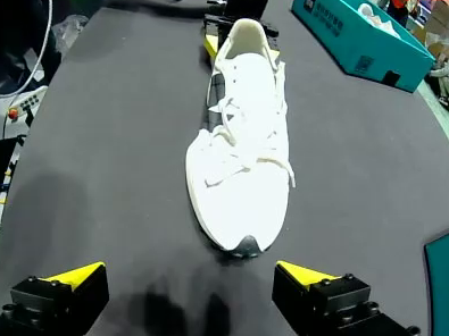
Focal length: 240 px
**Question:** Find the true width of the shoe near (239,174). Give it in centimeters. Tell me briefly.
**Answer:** Probably around 10.3 cm.

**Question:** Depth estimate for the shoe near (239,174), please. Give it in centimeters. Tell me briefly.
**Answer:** It's 21.6 cm away.

